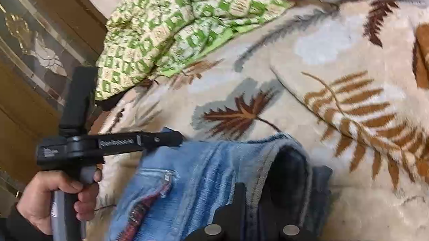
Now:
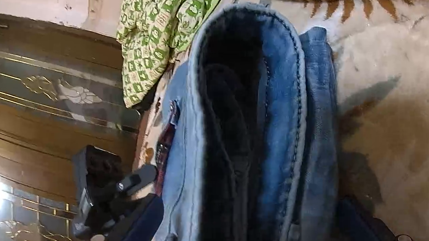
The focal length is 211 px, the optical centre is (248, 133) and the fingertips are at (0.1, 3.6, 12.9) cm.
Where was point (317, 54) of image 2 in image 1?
[320, 202]
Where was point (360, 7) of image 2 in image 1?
[370, 160]
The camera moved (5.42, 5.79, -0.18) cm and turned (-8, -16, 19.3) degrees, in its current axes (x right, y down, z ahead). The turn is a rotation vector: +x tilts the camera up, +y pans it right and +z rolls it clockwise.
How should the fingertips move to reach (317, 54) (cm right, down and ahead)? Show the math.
Match in image 1: (320, 202)
Lens distortion: large, but it mostly cancels out here
Corrected for the turn = (320, 202) rotated by (8, 16, -19.3) degrees = (408, 138)
Shift in x = 408 - 317 = 91 px
Pixels from centre = 408 - 248 = 160 px
Depth = (focal length * move right - pixels from centre * move ahead) / shift = (211 * 5.42 - 160 * (-0.18)) / 91 = (1143.62 - (-28.8)) / 91 = 1172.42 / 91 = 12.9 cm
Right of the camera: about 4.6 cm
Down from the camera: about -5.3 cm
From the fingertips = (right, down, depth) - fingertips = (4.6, -5.3, 12.9) - (0.1, 3.6, 12.9) = (4.5, -8.9, 0.0) cm
If I closed now, would that point be between the fingertips? no
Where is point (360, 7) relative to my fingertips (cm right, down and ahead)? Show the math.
Match in image 1: (370, 160)
Lens distortion: large, but it mostly cancels out here
Corrected for the turn = (370, 160) rotated by (8, 16, -19.3) degrees = (464, 70)
Shift in x = 464 - 360 = 104 px
Pixels from centre = 464 - 248 = 216 px
Depth = (focal length * move right - pixels from centre * move ahead) / shift = (211 * 5.42 - 216 * (-0.18)) / 104 = (1143.62 - (-38.88)) / 104 = 1182.5 / 104 = 11.4 cm
Right of the camera: about 8.0 cm
Down from the camera: about -8.9 cm
From the fingertips = (right, down, depth) - fingertips = (8.0, -8.9, 11.4) - (0.1, 3.6, 12.9) = (7.9, -12.5, -1.5) cm
If I closed now, would that point be between the fingertips? no
